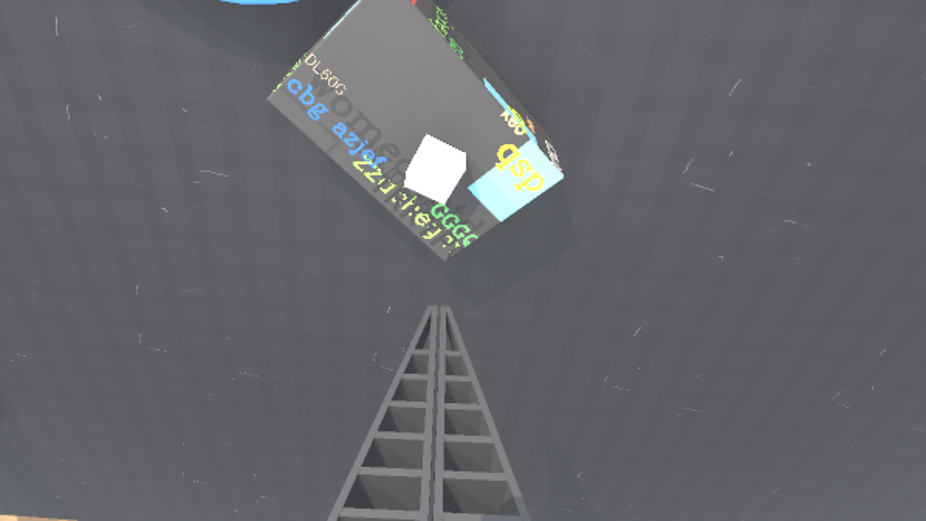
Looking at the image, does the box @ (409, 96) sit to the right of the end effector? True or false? false
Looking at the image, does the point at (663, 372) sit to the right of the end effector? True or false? true
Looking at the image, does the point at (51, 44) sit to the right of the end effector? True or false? false
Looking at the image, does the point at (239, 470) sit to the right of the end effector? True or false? false
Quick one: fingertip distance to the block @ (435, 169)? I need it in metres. approximately 0.093 metres
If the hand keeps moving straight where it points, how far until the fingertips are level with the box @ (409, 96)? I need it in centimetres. approximately 11.1 centimetres
